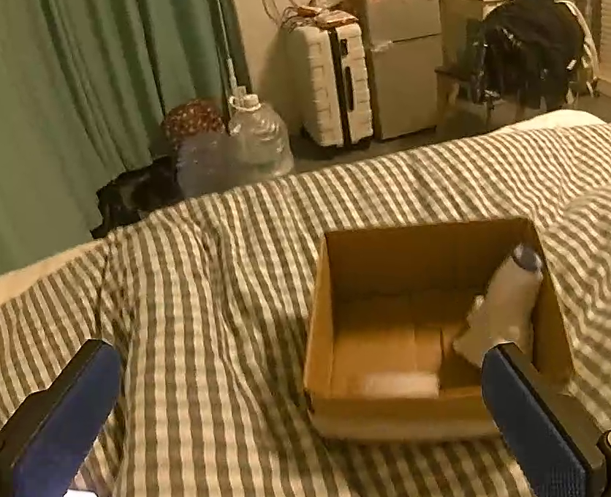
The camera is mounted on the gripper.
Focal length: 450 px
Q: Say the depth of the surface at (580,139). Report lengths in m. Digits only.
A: 0.699
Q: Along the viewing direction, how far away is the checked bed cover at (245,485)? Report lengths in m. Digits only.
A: 0.312
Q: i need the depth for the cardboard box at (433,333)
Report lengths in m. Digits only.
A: 0.464
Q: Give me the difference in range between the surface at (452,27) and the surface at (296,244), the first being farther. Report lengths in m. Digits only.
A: 1.495
